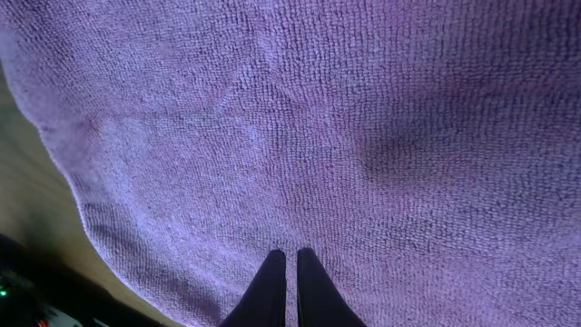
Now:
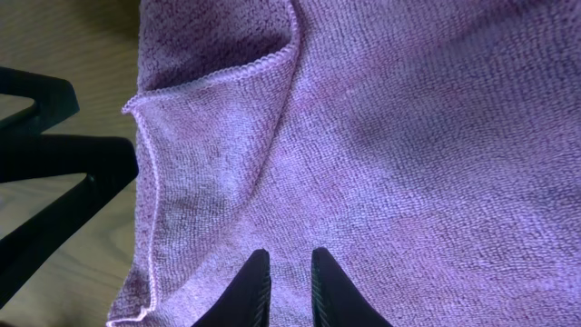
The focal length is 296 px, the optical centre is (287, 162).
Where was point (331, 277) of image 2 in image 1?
on the gripper
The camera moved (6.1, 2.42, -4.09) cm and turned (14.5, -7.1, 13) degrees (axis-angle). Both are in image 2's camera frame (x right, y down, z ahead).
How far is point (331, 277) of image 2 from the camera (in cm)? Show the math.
Match in image 1: it moves with the camera, so can't triangulate
Estimated depth ≈ 7.2 cm
